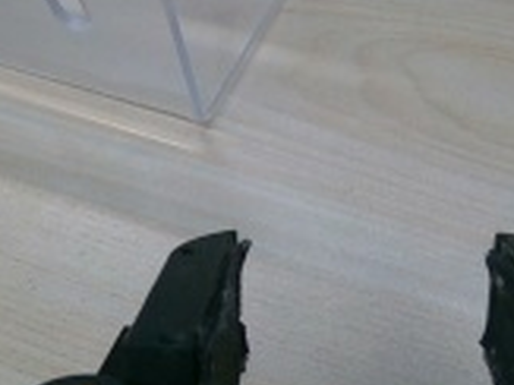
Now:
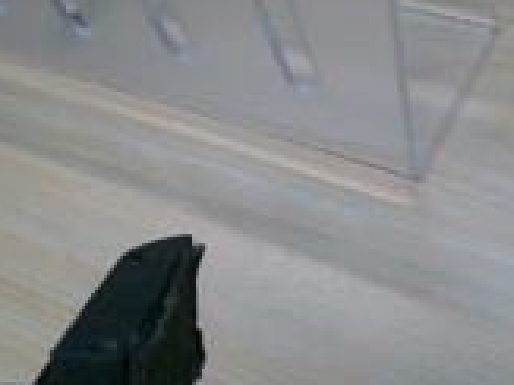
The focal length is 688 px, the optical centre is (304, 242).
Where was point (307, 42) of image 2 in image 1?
out of view
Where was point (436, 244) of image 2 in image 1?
[226, 190]
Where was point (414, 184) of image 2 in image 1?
[204, 130]
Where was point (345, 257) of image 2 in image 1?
[131, 205]
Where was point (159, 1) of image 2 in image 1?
out of view
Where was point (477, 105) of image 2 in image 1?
[271, 51]
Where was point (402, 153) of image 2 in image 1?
[187, 95]
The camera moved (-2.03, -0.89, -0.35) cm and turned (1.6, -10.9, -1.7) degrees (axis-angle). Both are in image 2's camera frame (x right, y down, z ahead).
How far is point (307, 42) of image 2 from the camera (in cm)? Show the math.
Match in image 1: out of view, so can't triangulate
Depth: about 15.5 cm
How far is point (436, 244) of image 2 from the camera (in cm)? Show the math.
Match in image 1: (226, 190)
Lens distortion: small
Without the rotation = (226, 190) rotated by (-1.6, 10.9, 1.7) degrees = (359, 209)
Parallax in x = 359 - 436 = -77 px
Pixels from centre = 359 - 304 = 55 px
Depth = (focal length * move right - pixels from centre * move ahead) / parallax = (688 * (-2.03) - 55 * (-0.35)) / (-77) = (-1396.64 - (-19.25)) / (-77) = -1377.39 / (-77) = 17.9 cm
